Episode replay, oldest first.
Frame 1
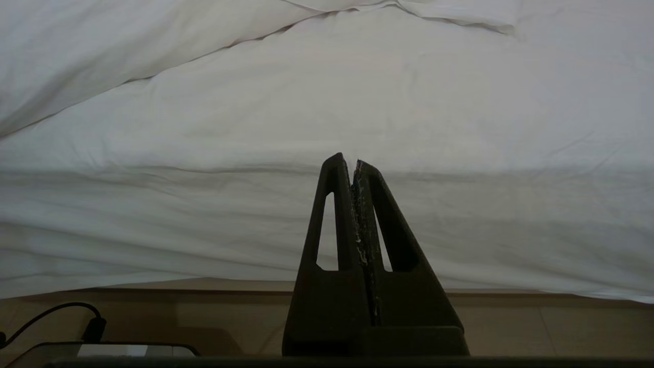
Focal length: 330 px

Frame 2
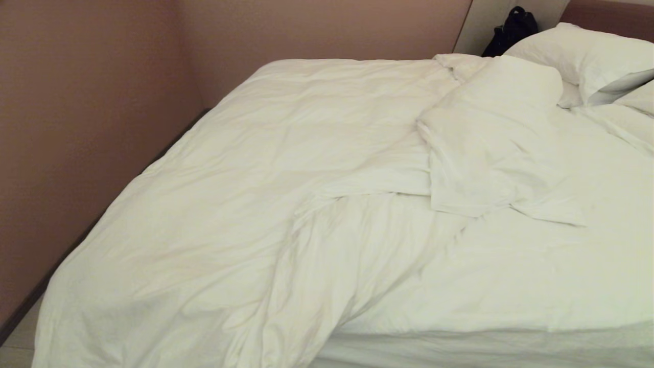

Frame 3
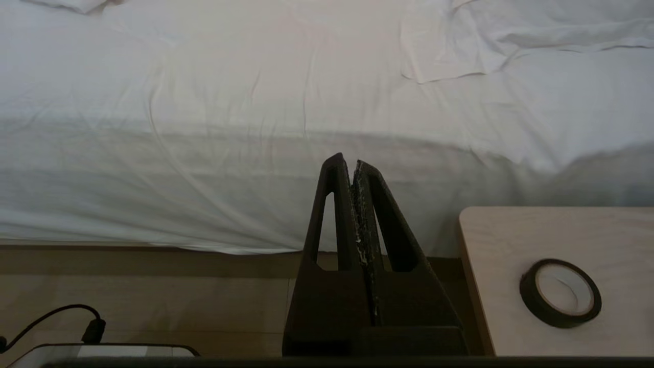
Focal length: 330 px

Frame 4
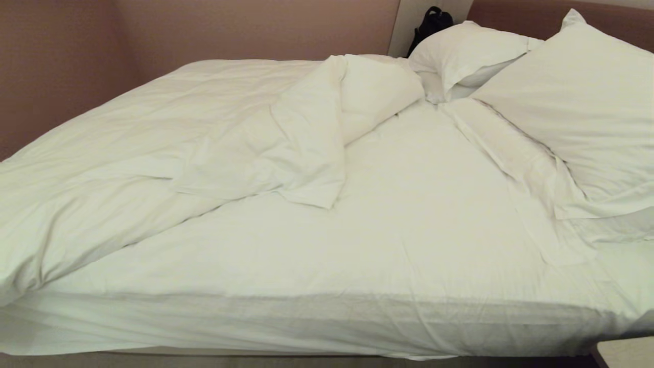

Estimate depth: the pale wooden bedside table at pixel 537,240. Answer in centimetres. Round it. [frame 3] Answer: 34 centimetres, roughly.
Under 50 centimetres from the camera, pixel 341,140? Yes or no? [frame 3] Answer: Yes.
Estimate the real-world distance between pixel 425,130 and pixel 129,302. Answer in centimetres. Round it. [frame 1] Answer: Around 77 centimetres.
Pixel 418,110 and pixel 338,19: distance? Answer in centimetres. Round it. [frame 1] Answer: Best guess: 19 centimetres.
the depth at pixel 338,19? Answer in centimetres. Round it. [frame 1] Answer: I'd say 43 centimetres.
